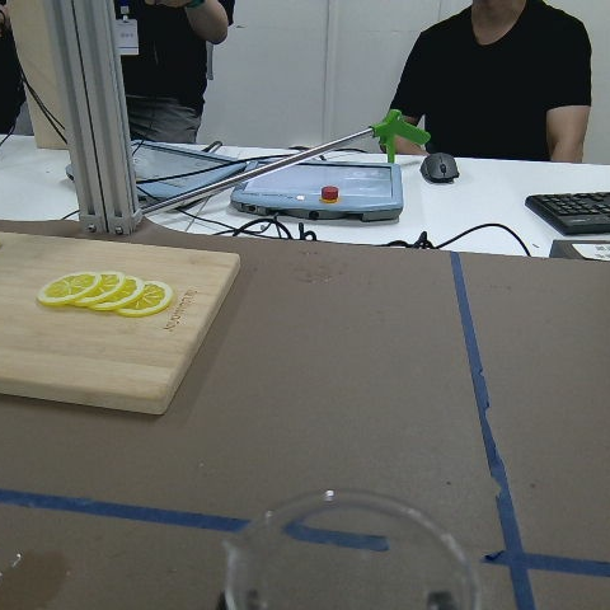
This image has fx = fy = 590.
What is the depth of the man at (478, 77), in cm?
151.4
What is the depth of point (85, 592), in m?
0.318
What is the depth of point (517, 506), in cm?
37.1
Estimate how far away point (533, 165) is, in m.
1.245
